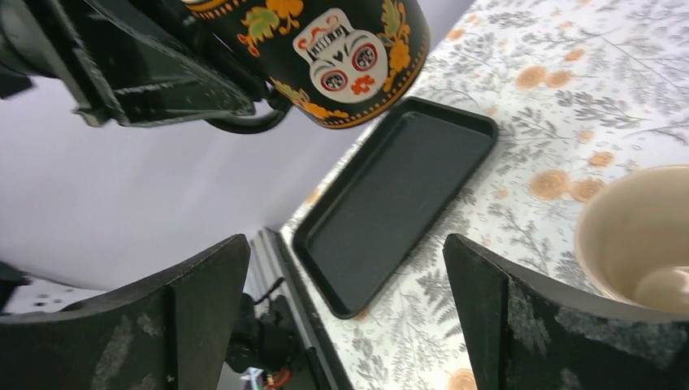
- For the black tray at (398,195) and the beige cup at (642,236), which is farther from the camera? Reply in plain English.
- Of the black tray at (398,195) and the beige cup at (642,236), the one with the larger depth is the black tray.
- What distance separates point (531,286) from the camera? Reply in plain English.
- From the viewpoint of this photo, point (531,286) is 8.7 cm away.
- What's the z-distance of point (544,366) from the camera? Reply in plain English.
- From the lens, point (544,366) is about 7.4 cm away.
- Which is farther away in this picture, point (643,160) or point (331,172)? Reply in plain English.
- Of point (643,160) and point (331,172), the one farther from the camera is point (331,172).
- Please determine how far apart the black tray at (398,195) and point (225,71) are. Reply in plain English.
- The distance from the black tray at (398,195) to point (225,71) is 37.8 cm.
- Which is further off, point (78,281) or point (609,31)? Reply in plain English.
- Of point (78,281) and point (609,31), the one farther from the camera is point (78,281).
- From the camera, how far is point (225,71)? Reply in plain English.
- The camera depth at point (225,71) is 20.6 cm.
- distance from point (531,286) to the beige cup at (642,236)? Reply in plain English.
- The distance separating point (531,286) and the beige cup at (642,236) is roughly 22.1 cm.
